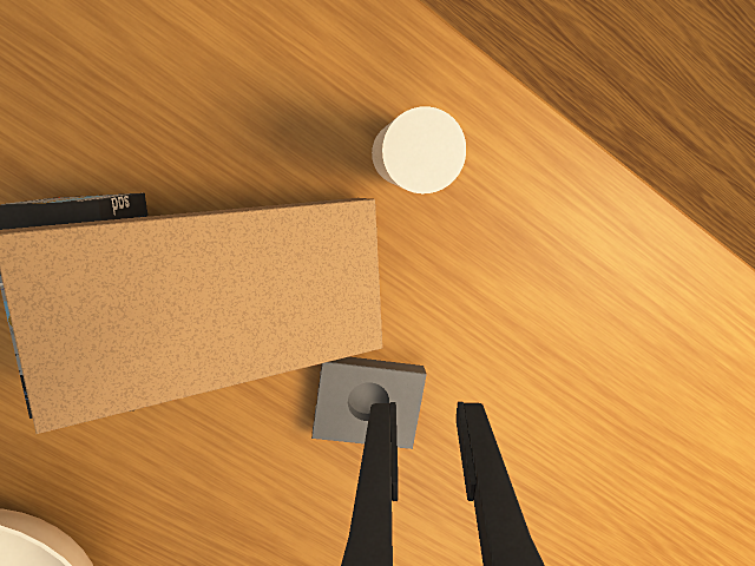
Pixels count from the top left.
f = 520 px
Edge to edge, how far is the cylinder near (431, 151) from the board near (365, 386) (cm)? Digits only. 11.7
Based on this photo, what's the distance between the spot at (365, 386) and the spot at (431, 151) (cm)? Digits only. 17.6
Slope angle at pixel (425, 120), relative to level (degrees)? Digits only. 0
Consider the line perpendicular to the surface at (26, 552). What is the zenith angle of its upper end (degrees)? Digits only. 0
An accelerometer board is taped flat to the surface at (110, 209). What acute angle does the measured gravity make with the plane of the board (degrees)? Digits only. 0
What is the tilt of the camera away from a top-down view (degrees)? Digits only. 14
